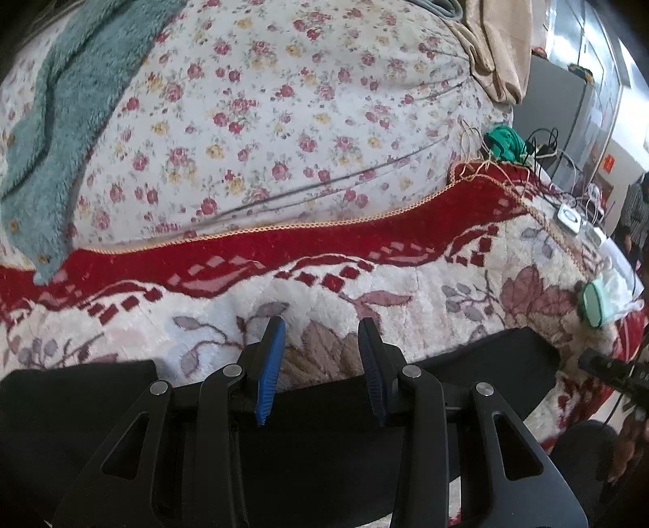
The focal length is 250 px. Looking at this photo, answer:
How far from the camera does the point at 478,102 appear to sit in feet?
1.45

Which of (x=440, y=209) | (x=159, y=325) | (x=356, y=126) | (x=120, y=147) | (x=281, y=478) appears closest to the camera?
(x=281, y=478)

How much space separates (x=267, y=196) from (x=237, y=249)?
0.298 ft

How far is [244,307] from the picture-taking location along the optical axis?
24.4cm

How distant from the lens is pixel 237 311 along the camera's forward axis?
0.787 feet

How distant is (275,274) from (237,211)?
0.13m

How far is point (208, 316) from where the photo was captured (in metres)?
0.24

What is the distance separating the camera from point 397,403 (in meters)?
0.07

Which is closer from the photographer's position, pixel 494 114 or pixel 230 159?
pixel 230 159

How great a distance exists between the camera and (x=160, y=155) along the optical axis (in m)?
0.29

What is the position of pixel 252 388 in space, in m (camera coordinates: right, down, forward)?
(-0.022, 0.040, 0.073)

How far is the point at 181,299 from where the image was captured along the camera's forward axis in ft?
0.81

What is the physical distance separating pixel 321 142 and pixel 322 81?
0.13 m

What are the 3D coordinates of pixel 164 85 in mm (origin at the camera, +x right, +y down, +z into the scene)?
(-246, -283, 258)

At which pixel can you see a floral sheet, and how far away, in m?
[283, 121], 0.347 m

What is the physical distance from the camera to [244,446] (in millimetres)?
136

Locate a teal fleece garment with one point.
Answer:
[61, 121]

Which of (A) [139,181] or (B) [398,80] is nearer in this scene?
(A) [139,181]

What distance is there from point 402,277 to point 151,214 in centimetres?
37.3
